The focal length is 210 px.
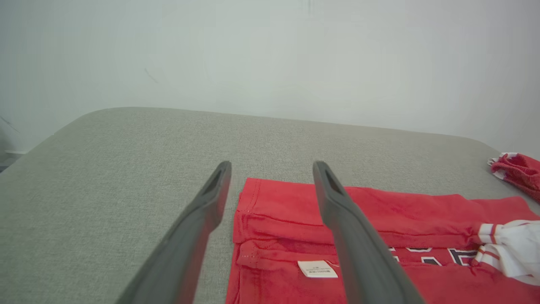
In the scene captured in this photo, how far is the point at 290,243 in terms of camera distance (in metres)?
0.20

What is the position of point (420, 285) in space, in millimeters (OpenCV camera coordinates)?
(138, 129, 181)

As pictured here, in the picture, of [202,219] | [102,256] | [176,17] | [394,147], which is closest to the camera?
[202,219]

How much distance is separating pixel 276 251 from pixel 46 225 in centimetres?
22.2

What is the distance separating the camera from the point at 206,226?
0.247ft

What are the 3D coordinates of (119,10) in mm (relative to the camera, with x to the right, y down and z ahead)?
(-355, -319, 471)

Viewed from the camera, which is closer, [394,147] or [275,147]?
[275,147]

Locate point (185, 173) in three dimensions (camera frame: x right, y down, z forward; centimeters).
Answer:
(-10.7, 3.6, 26.4)

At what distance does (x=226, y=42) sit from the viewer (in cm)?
52.9

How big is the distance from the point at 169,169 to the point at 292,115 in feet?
1.48

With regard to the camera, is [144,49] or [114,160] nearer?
[114,160]

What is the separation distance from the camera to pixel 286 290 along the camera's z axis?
0.16 metres

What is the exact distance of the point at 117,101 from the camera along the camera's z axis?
0.58 meters

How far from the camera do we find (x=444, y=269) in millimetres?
198

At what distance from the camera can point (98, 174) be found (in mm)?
249

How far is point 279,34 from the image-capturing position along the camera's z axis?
1.736ft

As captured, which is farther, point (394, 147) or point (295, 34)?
point (295, 34)

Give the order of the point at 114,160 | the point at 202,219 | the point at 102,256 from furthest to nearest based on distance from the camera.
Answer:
the point at 114,160 → the point at 102,256 → the point at 202,219

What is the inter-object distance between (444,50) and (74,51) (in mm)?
1021

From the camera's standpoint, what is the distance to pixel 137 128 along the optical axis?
350mm

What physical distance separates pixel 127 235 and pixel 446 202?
0.38 m

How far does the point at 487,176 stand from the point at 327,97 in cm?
40.7

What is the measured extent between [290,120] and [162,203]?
0.999ft
